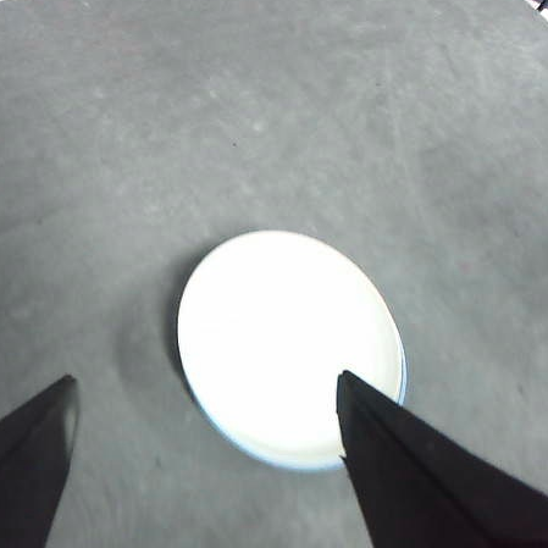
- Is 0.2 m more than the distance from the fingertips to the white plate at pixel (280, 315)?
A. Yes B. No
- B
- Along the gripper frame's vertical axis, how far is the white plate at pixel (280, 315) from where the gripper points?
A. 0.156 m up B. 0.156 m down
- B
